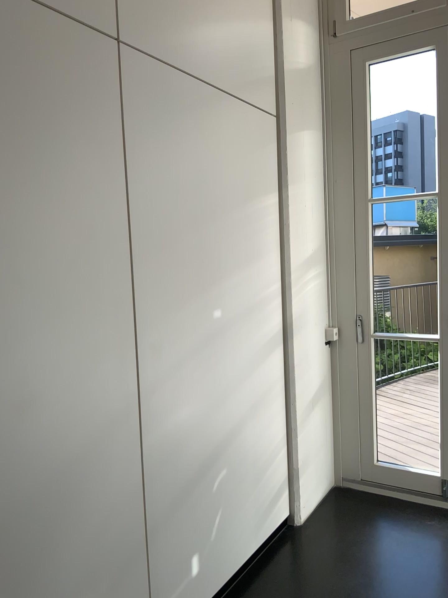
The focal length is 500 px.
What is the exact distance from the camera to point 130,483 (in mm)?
1637

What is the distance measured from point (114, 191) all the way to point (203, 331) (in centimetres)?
69

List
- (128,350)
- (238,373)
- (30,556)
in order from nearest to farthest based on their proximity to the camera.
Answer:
(30,556) < (128,350) < (238,373)

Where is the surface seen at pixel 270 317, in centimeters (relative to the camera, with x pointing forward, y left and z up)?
(252, -23, -10)

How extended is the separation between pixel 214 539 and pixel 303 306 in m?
1.27

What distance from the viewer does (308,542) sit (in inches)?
98.2

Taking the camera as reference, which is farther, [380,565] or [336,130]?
[336,130]

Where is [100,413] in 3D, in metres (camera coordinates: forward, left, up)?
(1.52, 0.38, -0.35)

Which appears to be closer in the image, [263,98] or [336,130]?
[263,98]

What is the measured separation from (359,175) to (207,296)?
140 cm

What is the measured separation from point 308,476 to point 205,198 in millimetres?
1695

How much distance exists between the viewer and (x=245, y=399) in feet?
7.52

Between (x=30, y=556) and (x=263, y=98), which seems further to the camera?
(x=263, y=98)

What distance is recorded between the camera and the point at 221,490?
2.12 m

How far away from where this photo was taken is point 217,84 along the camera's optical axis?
207 centimetres

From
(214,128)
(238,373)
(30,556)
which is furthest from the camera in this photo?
(238,373)

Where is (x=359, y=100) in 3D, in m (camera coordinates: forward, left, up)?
(2.87, -0.77, 1.13)

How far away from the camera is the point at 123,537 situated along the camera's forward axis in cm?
161

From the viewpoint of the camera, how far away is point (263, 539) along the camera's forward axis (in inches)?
95.5

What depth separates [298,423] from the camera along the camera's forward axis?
2693 mm

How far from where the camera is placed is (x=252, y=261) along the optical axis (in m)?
2.34

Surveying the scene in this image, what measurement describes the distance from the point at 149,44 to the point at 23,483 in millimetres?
1433

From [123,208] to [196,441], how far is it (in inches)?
37.5
